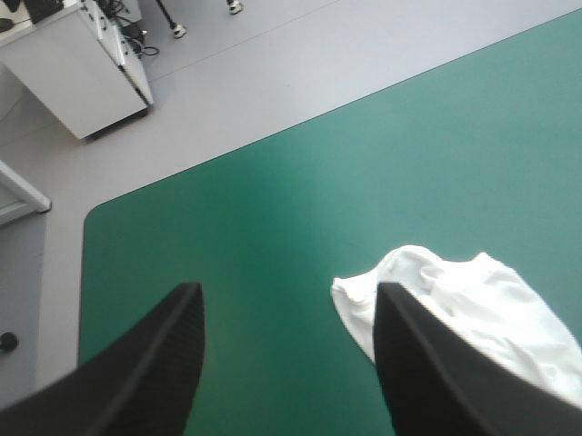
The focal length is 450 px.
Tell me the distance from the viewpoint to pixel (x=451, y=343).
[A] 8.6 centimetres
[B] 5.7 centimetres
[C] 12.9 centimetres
[A] 8.6 centimetres

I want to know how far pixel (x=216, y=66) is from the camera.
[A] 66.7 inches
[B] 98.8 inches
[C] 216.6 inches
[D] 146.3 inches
[B] 98.8 inches

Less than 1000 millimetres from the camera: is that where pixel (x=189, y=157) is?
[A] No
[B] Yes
[A] No

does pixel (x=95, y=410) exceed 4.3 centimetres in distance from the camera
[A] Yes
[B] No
[A] Yes

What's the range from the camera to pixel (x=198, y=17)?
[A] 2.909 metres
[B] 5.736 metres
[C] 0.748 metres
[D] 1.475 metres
[A] 2.909 metres

